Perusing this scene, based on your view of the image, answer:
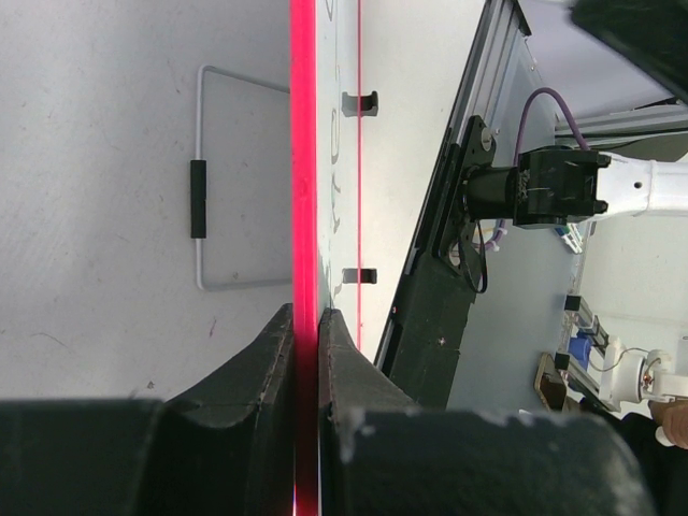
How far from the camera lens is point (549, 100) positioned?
80.2 centimetres

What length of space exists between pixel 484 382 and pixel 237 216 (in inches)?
18.58

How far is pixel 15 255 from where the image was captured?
9.24 inches

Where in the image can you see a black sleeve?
[199, 199]

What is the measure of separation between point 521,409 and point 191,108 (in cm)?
70.7

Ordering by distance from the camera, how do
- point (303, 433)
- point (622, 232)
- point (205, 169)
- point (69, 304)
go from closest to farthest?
1. point (303, 433)
2. point (69, 304)
3. point (205, 169)
4. point (622, 232)

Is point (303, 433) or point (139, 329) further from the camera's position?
point (139, 329)

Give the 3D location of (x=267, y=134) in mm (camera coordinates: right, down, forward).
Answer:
(-59, -94, 356)

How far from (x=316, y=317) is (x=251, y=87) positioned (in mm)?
275

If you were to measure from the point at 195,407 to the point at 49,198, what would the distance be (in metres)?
0.23

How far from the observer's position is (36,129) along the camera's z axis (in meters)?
0.24

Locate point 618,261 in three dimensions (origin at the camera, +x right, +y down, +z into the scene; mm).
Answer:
(1341, 19, 2310)

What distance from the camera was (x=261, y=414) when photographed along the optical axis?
0.230 ft

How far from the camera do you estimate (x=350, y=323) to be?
1.439ft

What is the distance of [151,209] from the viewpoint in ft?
0.95

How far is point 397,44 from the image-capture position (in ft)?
1.55

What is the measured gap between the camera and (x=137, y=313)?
11.24 inches

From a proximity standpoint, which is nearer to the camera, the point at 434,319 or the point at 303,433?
the point at 303,433
